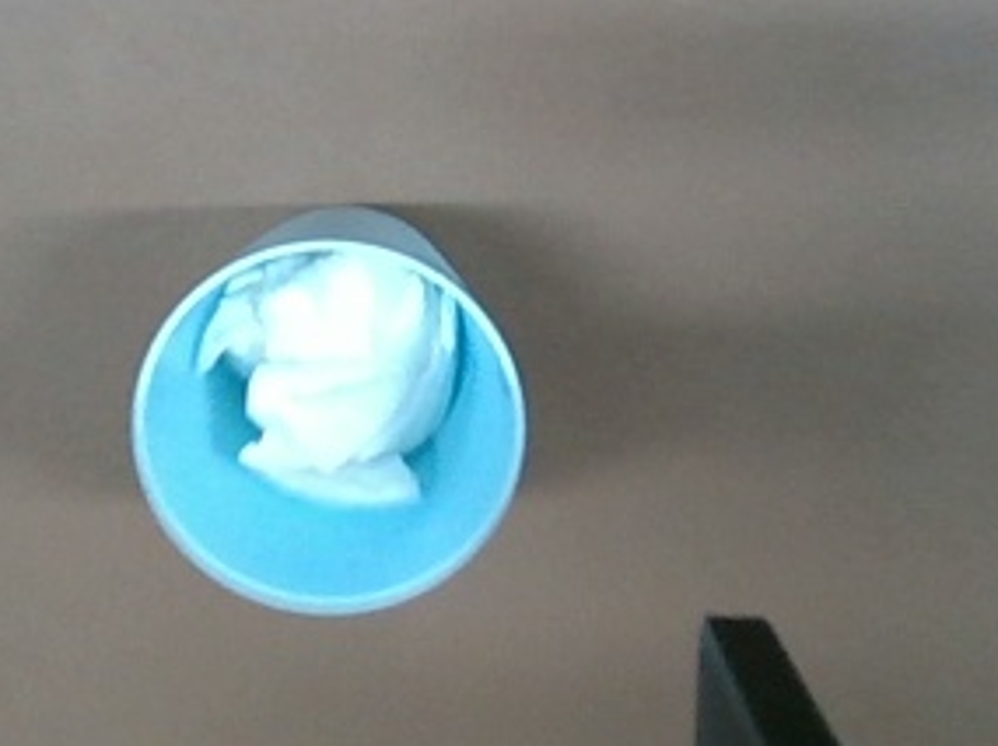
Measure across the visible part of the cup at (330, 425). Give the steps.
Actual span: about 8.8 cm
Edges: (175, 545), (481, 310)
Span in pixels = sqrt((481 - 175)^2 + (545 - 310)^2) = 386 px
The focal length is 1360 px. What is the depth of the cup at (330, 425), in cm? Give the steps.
Distance = focal length * actual span / span in pixels = 1360 * 8.8 / 386 = 31.0 cm
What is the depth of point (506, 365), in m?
0.278
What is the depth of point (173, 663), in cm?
36.6
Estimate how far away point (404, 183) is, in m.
0.342
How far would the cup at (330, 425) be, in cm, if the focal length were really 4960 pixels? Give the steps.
Distance = focal length * actual span / span in pixels = 4960 * 8.8 / 386 = 113.1 cm
